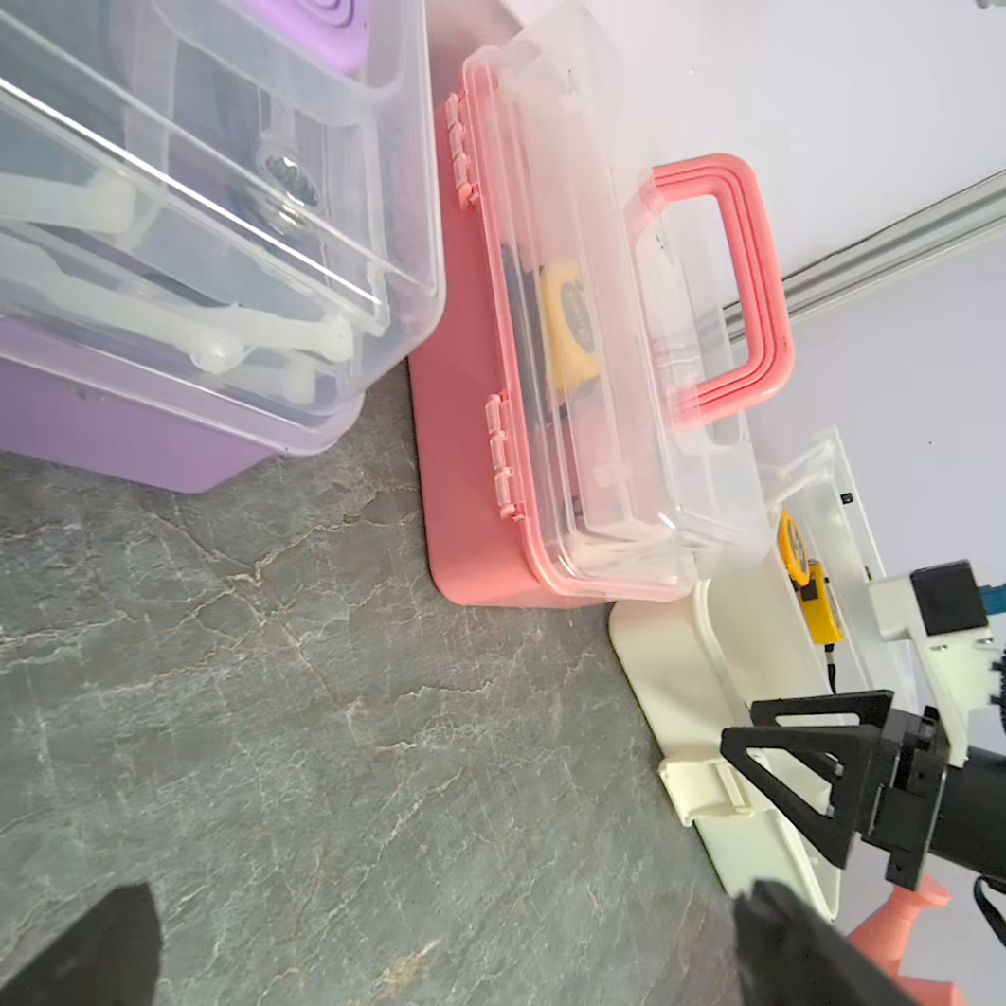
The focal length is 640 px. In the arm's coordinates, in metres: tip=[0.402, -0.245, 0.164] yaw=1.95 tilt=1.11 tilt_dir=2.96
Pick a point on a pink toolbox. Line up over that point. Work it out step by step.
Pink toolbox: pixel (587, 388)
Where the gripper would land: (73, 886)
Error right in the picture ≈ 0.138 m
Error up in the picture ≈ 0.183 m
Picture right, in the arm's axes = (cos(yaw), sin(yaw)) = (cos(1.95), sin(1.95)) = (-0.370, 0.929)
Picture up, in the arm's axes = (-sin(yaw), cos(yaw)) = (-0.929, -0.370)
Move = error right × picture right + error up × picture up = 0.138 × (-0.370, 0.929) + 0.183 × (-0.929, -0.370) = (-0.221, 0.060) m
Target = tip + move = (0.402, -0.245) + (-0.221, 0.060) = (0.181, -0.185) m
Distance to move = √((-0.221)² + 0.060²) = 0.229 m
Lined up to begin with (within 0.02 m)? 0.229 ≥ 0.02, so no
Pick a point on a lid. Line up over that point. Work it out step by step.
Lid: pixel (152, 175)
Where the gripper would land: (73, 886)
Error right in the picture ≈ -0.050 m, ignoring height (the point only appears right of the landing spot because of the viewpoint)
Error up in the picture ≈ 0.125 m
Picture right, in the arm's axes = (cos(yaw), sin(yaw)) = (cos(1.95), sin(1.95)) = (-0.370, 0.929)
Picture up, in the arm's axes = (-sin(yaw), cos(yaw)) = (-0.929, -0.370)
Move = error right × picture right + error up × picture up = -0.050 × (-0.370, 0.929) + 0.125 × (-0.929, -0.370) = (-0.098, -0.093) m
Target = tip + move = (0.402, -0.245) + (-0.098, -0.093) = (0.304, -0.338) m
Distance to move = √((-0.098)² + (-0.093)²) = 0.135 m
Lined up to begin with (within 0.02 m)? 0.135 ≥ 0.02, so no
